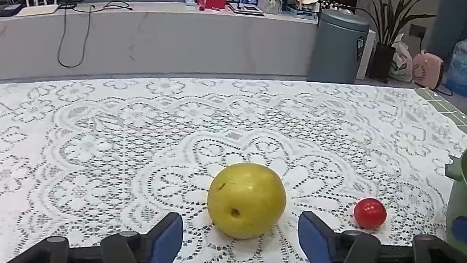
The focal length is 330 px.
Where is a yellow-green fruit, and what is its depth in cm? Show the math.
Pixel: (247, 195)
Endpoints: (208, 195), (284, 206)
Apparent size = √((284 - 208)² + (206 - 195)²) = 77 px
Actual size ≈ 6.0 cm
Depth = focal length × actual size / apparent size = 330 × 6.0 / 77 = 25.7 cm
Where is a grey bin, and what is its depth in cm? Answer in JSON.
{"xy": [341, 38], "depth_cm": 144.0}
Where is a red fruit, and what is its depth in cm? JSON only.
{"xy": [370, 213], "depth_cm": 28.4}
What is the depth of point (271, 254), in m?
0.26
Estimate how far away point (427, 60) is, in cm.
191.4
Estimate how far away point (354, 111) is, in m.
0.51
